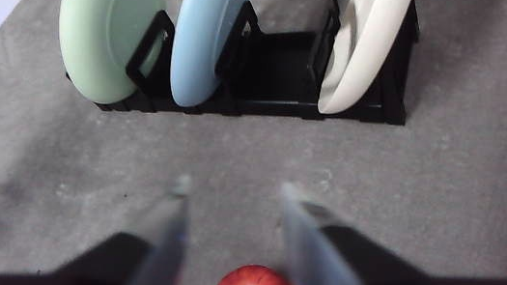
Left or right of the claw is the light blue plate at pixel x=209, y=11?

left

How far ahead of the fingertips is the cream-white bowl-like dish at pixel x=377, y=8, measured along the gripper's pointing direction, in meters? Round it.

The cream-white bowl-like dish at pixel x=377, y=8: 0.18 m.

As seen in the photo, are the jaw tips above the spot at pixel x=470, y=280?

Yes.

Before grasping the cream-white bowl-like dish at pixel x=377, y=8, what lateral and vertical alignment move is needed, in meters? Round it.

Go 0.09 m to the right and 0.03 m up.

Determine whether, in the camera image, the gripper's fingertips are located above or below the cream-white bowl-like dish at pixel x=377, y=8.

In the camera image, the gripper's fingertips are below the cream-white bowl-like dish at pixel x=377, y=8.

